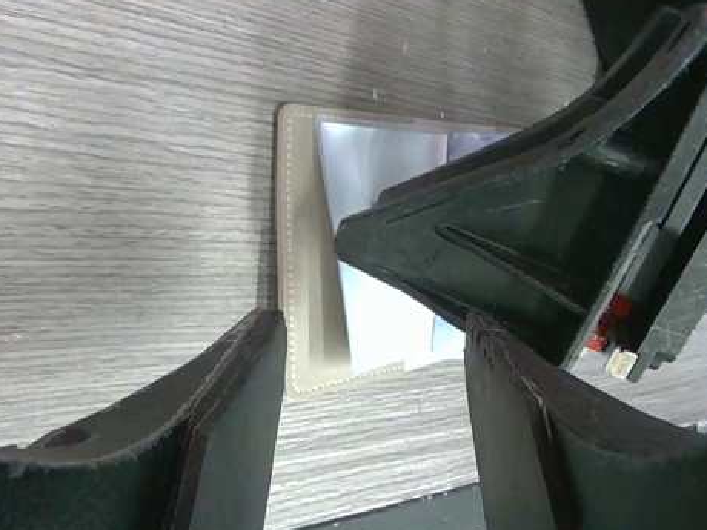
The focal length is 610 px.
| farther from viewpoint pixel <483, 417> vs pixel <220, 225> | pixel <220, 225> |
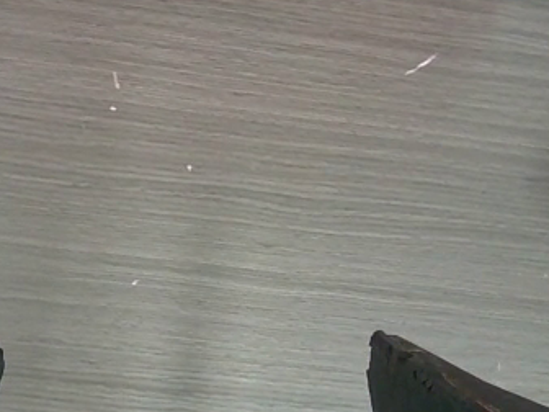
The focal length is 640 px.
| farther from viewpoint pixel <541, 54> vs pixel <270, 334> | pixel <541, 54> |
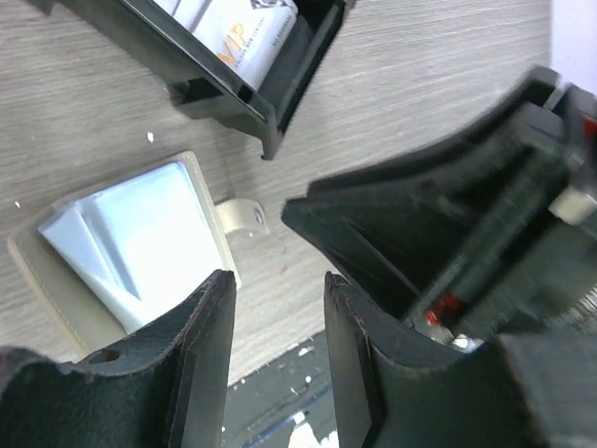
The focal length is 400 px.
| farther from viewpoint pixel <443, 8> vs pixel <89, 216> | pixel <443, 8> |
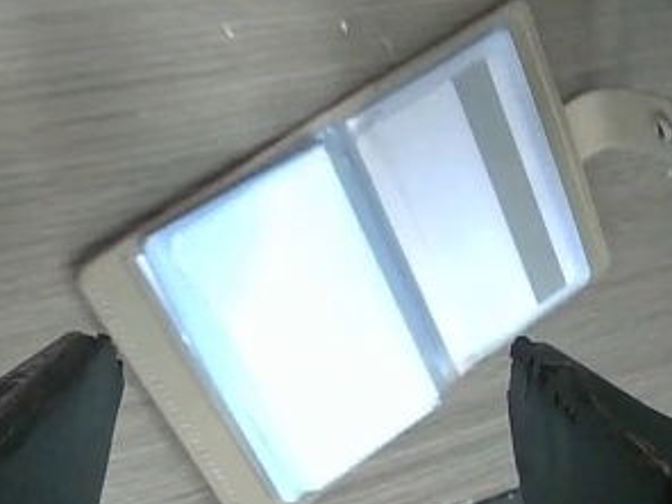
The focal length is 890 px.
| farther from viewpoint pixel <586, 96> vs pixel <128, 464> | pixel <586, 96> |
